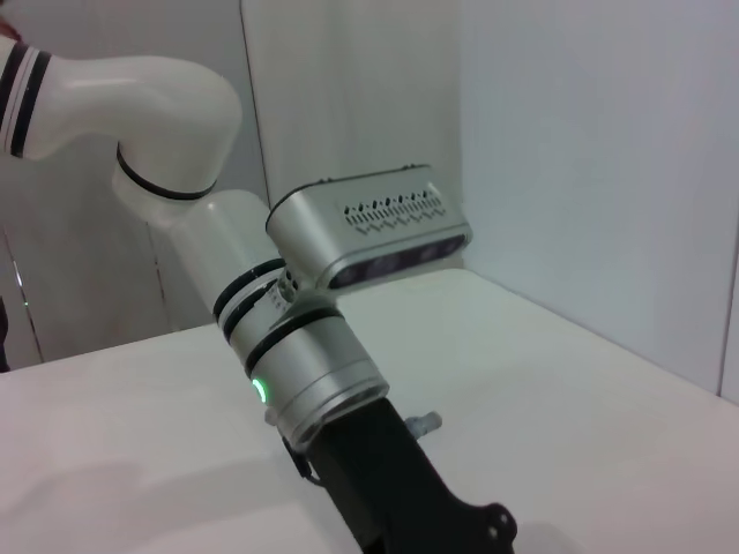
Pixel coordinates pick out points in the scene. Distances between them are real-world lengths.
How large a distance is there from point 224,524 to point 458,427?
0.19 metres

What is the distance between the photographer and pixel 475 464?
513mm

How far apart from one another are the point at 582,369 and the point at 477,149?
1.004ft

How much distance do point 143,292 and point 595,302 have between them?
1.50 metres

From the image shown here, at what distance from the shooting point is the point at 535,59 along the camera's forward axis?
0.70m

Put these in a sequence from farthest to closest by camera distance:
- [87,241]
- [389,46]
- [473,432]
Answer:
[87,241] > [389,46] > [473,432]

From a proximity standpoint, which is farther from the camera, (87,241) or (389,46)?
(87,241)

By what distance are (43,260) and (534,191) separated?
145.0 cm

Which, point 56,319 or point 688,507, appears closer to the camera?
point 688,507

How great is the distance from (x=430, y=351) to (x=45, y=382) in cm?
37.1

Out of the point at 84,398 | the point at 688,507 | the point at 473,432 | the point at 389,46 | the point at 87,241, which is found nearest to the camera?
the point at 688,507

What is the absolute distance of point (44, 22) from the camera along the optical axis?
1654 mm

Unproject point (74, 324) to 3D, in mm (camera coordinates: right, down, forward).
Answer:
(-802, 121, 1870)

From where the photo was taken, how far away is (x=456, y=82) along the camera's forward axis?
1134 millimetres

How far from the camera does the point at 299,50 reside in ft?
5.38

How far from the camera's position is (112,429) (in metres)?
0.59

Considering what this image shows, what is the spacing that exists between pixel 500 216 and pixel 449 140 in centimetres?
41.3

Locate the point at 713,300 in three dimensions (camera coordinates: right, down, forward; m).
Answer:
(0.268, 0.017, 0.563)

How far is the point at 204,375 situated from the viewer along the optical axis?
66.5 cm

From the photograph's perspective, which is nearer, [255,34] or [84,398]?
[84,398]

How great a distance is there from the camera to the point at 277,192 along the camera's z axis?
200.0 centimetres

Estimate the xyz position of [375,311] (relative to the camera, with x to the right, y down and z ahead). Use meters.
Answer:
(-0.001, 0.036, 0.777)

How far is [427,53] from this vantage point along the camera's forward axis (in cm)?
118.9
